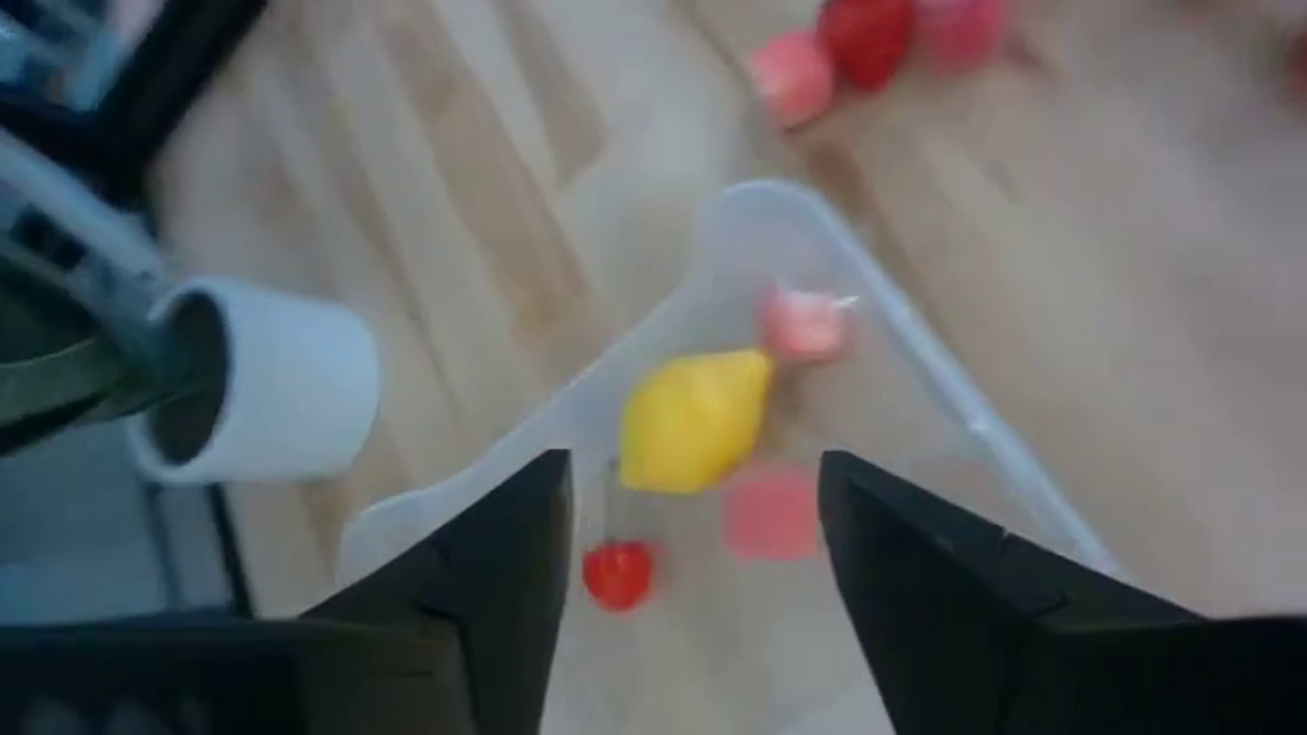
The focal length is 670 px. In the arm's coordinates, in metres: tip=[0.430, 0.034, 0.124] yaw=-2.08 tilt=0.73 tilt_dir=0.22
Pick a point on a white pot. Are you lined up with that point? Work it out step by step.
White pot: pixel (256, 378)
Going straight down, the gripper lands at: (883, 474)
Gap right in the image ≈ -0.244 m
Gap up in the image ≈ 0.040 m
Image right, in the arm's axes = (cos(yaw), sin(yaw)) = (cos(-2.08), sin(-2.08)) = (-0.487, -0.873)
Image up, in the arm's axes = (-sin(yaw), cos(yaw)) = (0.873, -0.487)
Move = gap right * image right + gap up * image up = -0.244 * (-0.487, -0.873) + 0.040 * (0.873, -0.487) = (0.154, 0.194) m
New position = tip + move = (0.430, 0.034) + (0.154, 0.194) = (0.584, 0.228) m
Distance to move = sqrt(0.154^2 + 0.194^2) = 0.248 m
Lined up (within 0.02 m)? 0.248 >= 0.02, so no
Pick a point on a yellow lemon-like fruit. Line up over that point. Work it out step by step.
Yellow lemon-like fruit: pixel (695, 417)
Going straight down, the gripper lands at: (883, 474)
Gap right in the image ≈ -0.049 m
Gap up in the image ≈ 0.017 m
Image right, in the arm's axes = (cos(yaw), sin(yaw)) = (cos(-2.08), sin(-2.08)) = (-0.487, -0.873)
Image up, in the arm's axes = (-sin(yaw), cos(yaw)) = (0.873, -0.487)
Move = gap right * image right + gap up * image up = -0.049 * (-0.487, -0.873) + 0.017 * (0.873, -0.487) = (0.039, 0.034) m
New position = tip + move = (0.430, 0.034) + (0.039, 0.034) = (0.469, 0.068) m
Distance to move = sqrt(0.039^2 + 0.034^2) = 0.052 m
Lined up before moving (within 0.02 m)? 0.052 >= 0.02, so no
